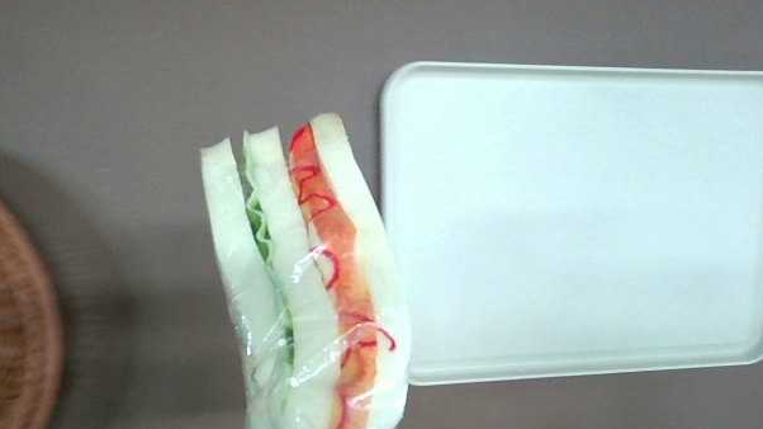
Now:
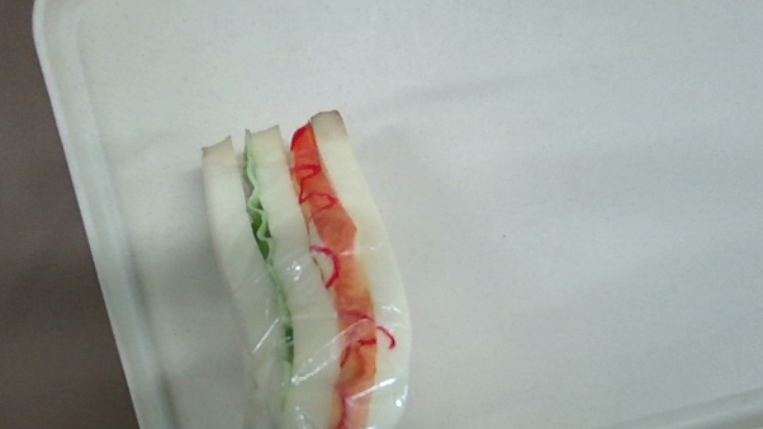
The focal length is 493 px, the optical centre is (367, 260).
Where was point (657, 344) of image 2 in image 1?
[652, 307]
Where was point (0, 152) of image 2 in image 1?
hidden
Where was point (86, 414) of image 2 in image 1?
hidden
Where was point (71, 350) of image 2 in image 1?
hidden
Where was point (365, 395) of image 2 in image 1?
moved
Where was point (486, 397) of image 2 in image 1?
[554, 319]
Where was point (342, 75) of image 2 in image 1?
[511, 135]
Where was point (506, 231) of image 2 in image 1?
[579, 228]
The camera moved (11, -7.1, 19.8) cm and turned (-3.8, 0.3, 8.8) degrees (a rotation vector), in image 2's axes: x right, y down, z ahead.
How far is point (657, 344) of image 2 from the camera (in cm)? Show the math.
In image 1: (652, 307)
Lens distortion: small
With the camera's turn undone = (652, 307) rotated by (3.8, -0.3, -8.8) degrees = (650, 231)
Shift in y = 231 - 344 = -113 px
Pixels from centre = 231 - 260 = -29 px
Depth = (focal length * move down - pixels from centre * move ahead) / shift = (493 * (-7.1) - (-29) * 19.8) / (-113) = (-3500.3 - (-574.2)) / (-113) = -2926.1 / (-113) = 25.9 cm
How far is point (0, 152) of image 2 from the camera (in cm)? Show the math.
In image 1: hidden, so can't triangulate
Estimated depth: about 19.4 cm
